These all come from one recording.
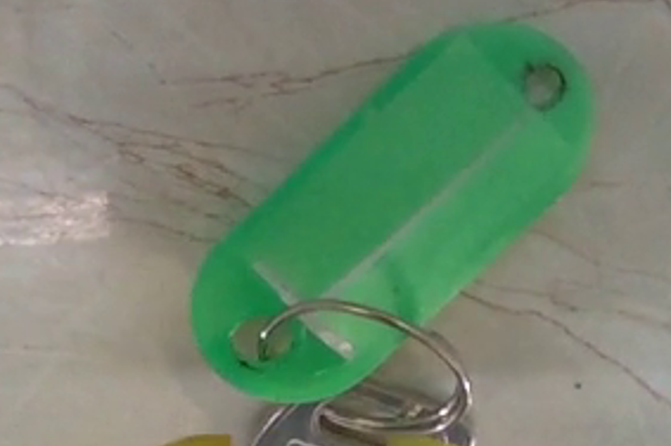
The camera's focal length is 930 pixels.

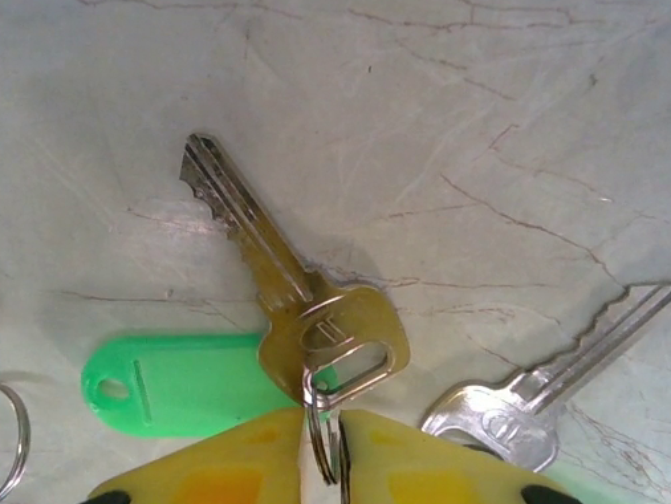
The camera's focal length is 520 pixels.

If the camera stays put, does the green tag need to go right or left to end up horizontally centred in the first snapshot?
left
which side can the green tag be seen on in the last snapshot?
left
